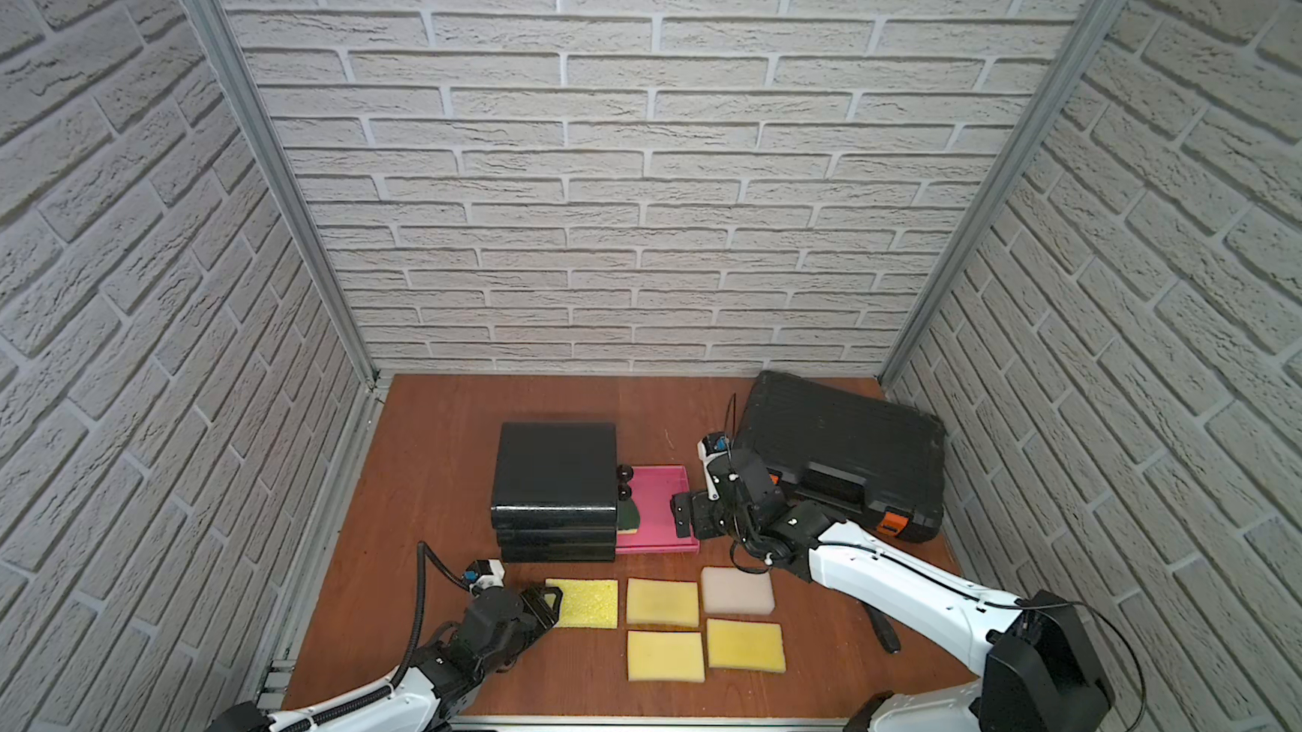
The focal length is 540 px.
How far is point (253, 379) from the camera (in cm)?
85.4
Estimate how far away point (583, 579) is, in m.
0.913
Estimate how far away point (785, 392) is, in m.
1.119
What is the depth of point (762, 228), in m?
1.003
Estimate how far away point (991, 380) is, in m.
0.939
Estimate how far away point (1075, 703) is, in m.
0.443
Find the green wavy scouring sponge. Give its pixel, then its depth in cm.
(628, 522), 96.6 cm
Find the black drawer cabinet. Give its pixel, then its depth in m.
(555, 485), 0.835 m
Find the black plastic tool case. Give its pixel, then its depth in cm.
(879, 463), 100.1 cm
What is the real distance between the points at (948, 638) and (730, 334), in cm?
81.7
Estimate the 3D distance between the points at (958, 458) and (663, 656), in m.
0.679
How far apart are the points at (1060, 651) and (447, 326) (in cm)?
110.6
